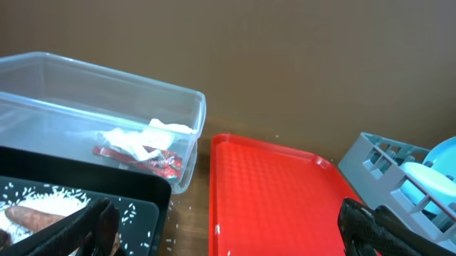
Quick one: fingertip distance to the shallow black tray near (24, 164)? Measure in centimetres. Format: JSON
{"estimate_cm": 31.7}
